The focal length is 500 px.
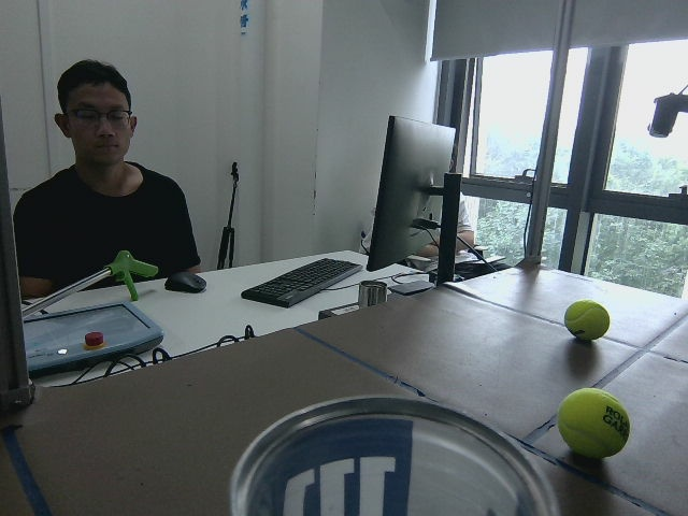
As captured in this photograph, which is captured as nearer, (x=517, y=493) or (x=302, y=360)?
(x=517, y=493)

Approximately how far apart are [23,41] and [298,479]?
233.6cm

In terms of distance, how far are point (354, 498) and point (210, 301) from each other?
2.730 feet

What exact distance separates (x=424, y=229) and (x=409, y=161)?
0.215 meters

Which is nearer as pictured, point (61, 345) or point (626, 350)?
point (626, 350)

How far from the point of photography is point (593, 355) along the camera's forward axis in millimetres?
771

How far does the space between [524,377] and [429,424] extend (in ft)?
0.651

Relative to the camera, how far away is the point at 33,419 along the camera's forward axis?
522mm

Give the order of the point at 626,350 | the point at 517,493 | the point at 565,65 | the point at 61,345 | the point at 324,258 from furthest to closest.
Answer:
the point at 324,258 > the point at 565,65 > the point at 61,345 > the point at 626,350 > the point at 517,493

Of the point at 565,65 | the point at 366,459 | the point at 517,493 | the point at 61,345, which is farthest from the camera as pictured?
the point at 565,65

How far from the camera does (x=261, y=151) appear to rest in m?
2.626

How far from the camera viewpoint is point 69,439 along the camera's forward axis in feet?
1.619

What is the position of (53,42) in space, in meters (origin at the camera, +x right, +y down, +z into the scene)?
(-1.229, -0.922, 2.098)

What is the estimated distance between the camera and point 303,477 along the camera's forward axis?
0.459 metres

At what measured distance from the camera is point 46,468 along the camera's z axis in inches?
17.77

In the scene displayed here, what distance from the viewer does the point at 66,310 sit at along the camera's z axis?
105.1 centimetres

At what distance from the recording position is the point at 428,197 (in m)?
1.250

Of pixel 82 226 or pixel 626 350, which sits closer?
pixel 626 350

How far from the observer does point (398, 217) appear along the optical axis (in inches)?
44.14

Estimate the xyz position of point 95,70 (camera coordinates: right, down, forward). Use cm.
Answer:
(-58.3, -44.6, 116.6)

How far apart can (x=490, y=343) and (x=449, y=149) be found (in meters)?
0.670

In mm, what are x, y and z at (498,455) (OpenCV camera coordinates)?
(157, 198, 510)

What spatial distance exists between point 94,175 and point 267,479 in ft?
3.493
